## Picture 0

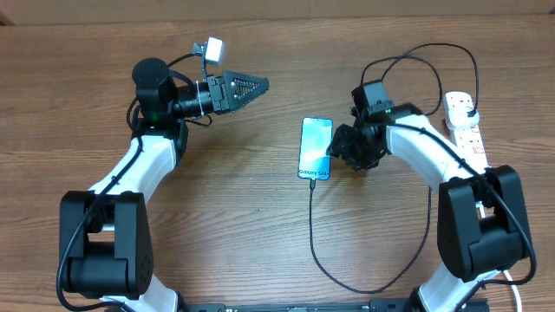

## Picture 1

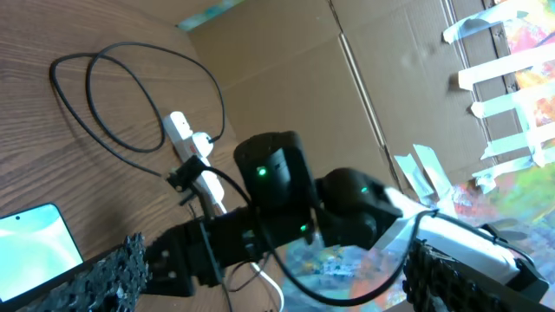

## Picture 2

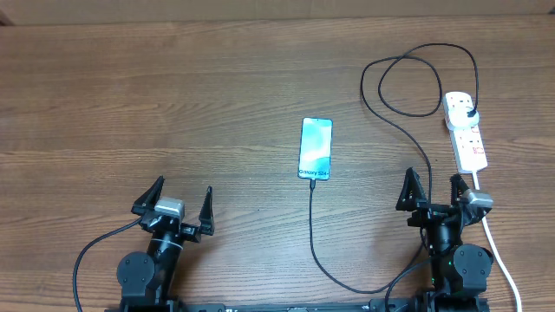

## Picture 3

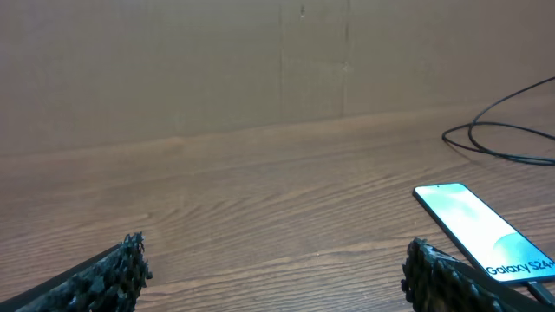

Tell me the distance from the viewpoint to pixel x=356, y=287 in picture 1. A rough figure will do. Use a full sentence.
The estimated depth of pixel x=356, y=287 in picture 1 from the camera is 42 in.
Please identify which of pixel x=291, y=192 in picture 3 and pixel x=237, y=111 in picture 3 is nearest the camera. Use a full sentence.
Measured from the camera, the closer of pixel x=291, y=192 in picture 3 and pixel x=237, y=111 in picture 3 is pixel x=291, y=192 in picture 3.
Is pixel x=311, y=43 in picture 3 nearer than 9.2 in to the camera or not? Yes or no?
No
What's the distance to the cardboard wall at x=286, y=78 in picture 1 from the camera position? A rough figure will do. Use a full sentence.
The picture puts the cardboard wall at x=286, y=78 in picture 1 at a depth of 35 in.
